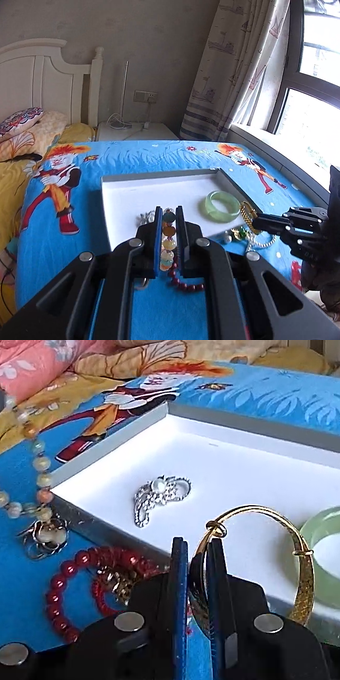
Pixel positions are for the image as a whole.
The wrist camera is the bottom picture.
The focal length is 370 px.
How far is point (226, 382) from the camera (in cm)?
50.9
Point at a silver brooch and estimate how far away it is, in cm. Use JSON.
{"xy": [160, 493], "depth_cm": 27.8}
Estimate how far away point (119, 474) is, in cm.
32.7
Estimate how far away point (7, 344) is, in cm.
100.3
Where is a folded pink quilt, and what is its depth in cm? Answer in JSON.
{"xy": [10, 347], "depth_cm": 101.1}
